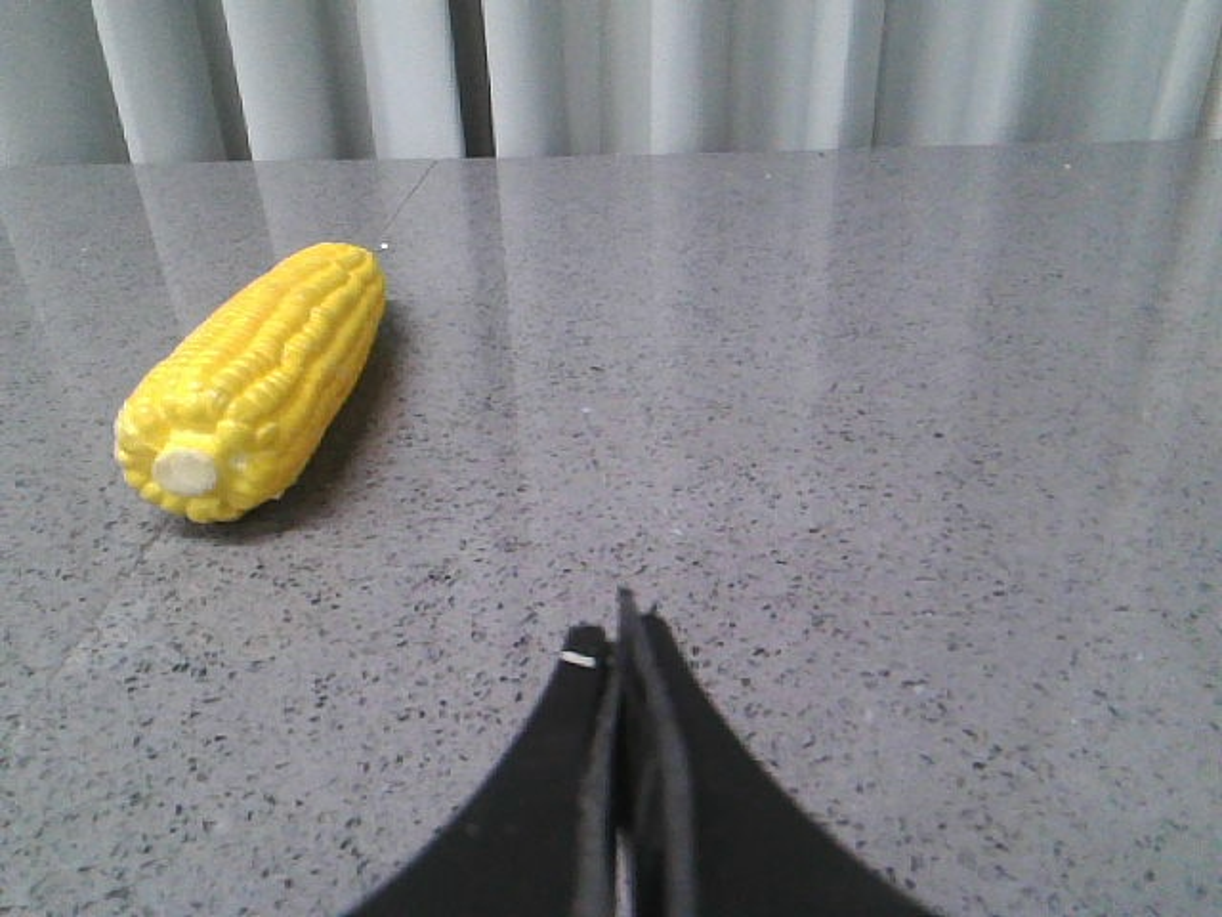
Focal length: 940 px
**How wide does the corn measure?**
52 mm

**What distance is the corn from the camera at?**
264 mm

